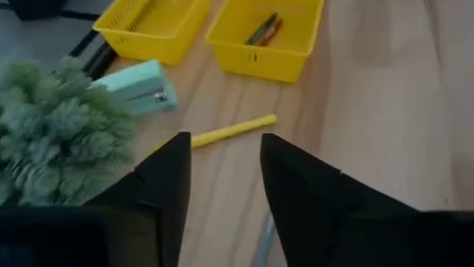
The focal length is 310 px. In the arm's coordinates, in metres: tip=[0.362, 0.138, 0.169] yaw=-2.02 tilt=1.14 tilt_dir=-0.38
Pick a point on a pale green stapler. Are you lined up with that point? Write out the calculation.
Pale green stapler: pixel (139, 87)
Spot straight below the gripper: below the image
Gap right in the image ~ -0.098 m
Gap up in the image ~ 0.173 m
Image right, in the arm's axes = (cos(yaw), sin(yaw)) = (cos(-2.02), sin(-2.02)) = (-0.434, -0.901)
Image up, in the arm's axes = (-sin(yaw), cos(yaw)) = (0.901, -0.434)
Move = gap right * image right + gap up * image up = -0.098 * (-0.434, -0.901) + 0.173 * (0.901, -0.434) = (0.198, 0.013) m
New position = tip + move = (0.362, 0.138) + (0.198, 0.013) = (0.560, 0.151) m
Distance to move = sqrt(0.198**2 + 0.013**2) = 0.198 m
Lined up (within 0.02 m)? 0.198 >= 0.02, so no
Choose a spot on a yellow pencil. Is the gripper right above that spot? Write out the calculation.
Yellow pencil: pixel (230, 131)
Spot straight below the gripper: below the image
Gap right in the image ~ -0.007 m
Gap up in the image ~ 0.135 m
Image right, in the arm's axes = (cos(yaw), sin(yaw)) = (cos(-2.02), sin(-2.02)) = (-0.434, -0.901)
Image up, in the arm's axes = (-sin(yaw), cos(yaw)) = (0.901, -0.434)
Move = gap right * image right + gap up * image up = -0.007 * (-0.434, -0.901) + 0.135 * (0.901, -0.434) = (0.125, -0.052) m
New position = tip + move = (0.362, 0.138) + (0.125, -0.052) = (0.487, 0.086) m
Distance to move = sqrt(0.125**2 + (-0.052)**2) = 0.135 m
Lined up (within 0.02 m)? 0.135 >= 0.02, so no
